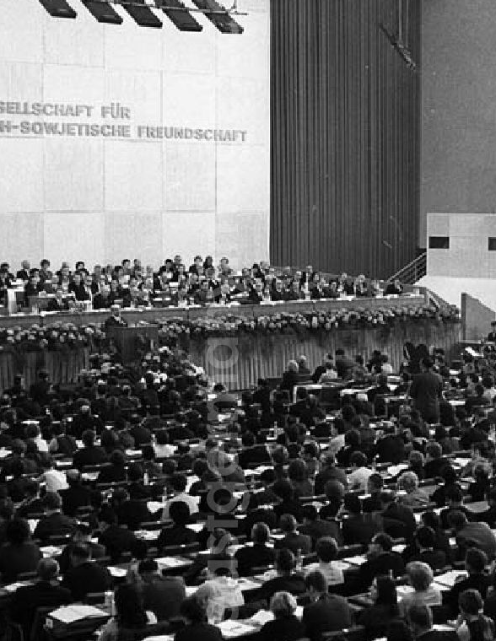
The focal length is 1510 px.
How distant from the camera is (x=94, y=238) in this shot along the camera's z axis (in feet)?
97.7

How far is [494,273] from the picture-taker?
3364cm

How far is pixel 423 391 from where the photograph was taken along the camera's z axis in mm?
18227

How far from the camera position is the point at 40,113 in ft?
94.4

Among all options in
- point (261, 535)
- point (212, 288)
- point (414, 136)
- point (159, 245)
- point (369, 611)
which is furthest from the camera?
point (414, 136)

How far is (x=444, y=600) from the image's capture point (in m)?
10.3

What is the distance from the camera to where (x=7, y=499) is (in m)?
12.3

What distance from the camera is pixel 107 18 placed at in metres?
22.0

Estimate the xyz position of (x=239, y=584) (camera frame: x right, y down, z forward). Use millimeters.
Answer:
(-60, 1785, 10230)

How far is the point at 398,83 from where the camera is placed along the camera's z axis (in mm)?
36993

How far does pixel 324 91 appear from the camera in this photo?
35.2m

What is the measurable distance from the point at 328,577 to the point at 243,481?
10.9 ft

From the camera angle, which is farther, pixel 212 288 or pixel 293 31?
pixel 293 31

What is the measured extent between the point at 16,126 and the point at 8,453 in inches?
573

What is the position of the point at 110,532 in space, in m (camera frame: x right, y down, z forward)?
(-1.03, 1.59, 11.32)

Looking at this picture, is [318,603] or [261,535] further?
[261,535]

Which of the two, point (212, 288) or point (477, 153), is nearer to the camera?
point (212, 288)

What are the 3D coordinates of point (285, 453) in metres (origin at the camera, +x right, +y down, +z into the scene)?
(0.37, 1.31, 14.95)

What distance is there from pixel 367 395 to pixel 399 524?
7786 millimetres

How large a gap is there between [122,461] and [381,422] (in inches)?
191

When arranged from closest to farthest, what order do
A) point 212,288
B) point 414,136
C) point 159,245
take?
1. point 212,288
2. point 159,245
3. point 414,136

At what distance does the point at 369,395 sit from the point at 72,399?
12.4ft

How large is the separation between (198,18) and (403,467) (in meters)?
17.8
